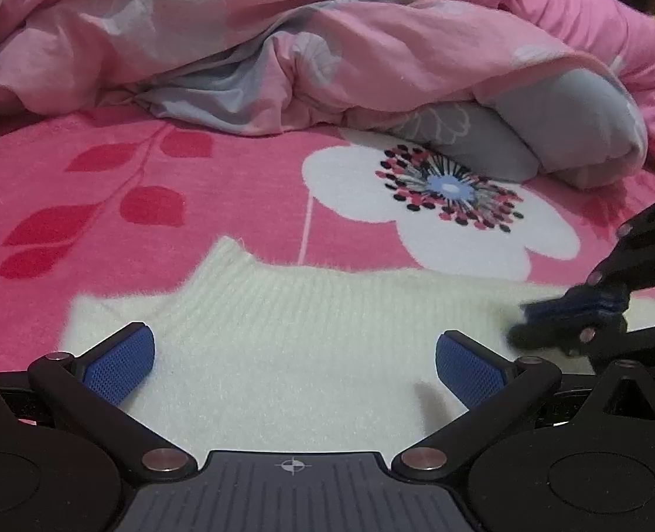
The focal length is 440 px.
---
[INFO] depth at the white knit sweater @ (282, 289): 19 cm
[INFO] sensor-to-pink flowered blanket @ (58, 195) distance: 25 cm
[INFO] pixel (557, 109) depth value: 34 cm
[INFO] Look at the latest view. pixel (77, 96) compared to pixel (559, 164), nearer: pixel (77, 96)
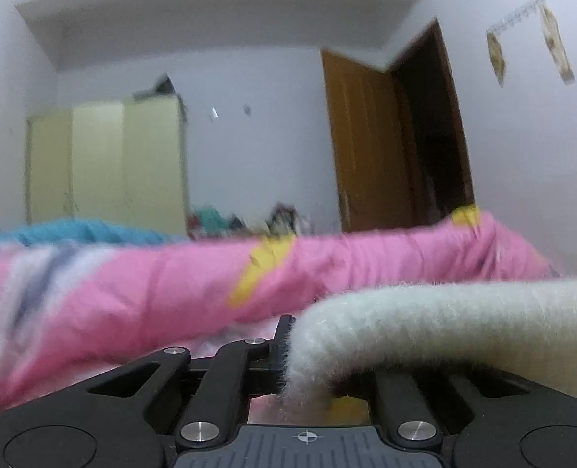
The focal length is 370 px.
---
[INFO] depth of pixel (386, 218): 250 cm
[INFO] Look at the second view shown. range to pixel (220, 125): 255 cm
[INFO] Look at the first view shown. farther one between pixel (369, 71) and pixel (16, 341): pixel (369, 71)
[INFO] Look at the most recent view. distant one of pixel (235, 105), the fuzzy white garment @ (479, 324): pixel (235, 105)
